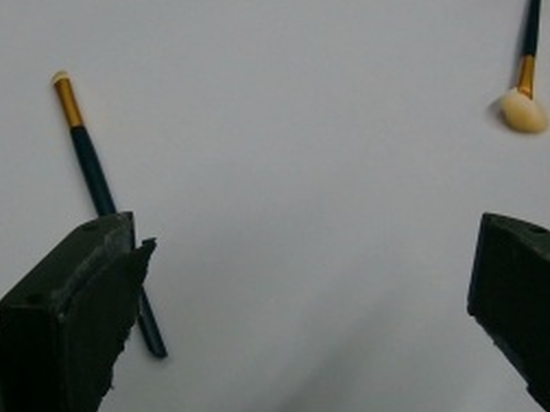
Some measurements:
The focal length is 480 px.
Distance from camera: which is greater, the spot at 188,306 or the spot at 20,116? Answer: The spot at 20,116
Which is farther away in this picture, the spot at 190,190 or the spot at 121,90? Answer: The spot at 121,90
For the spot at 166,57 and the spot at 116,234, how much farther from the camera is the first in cm? Answer: 15.2 centimetres
What's the range from the camera to the spot at 533,190 in cm? Answer: 20.7 centimetres
What's the straight distance from the spot at 190,190 over to the spot at 533,190 in cm? Answer: 14.7 centimetres
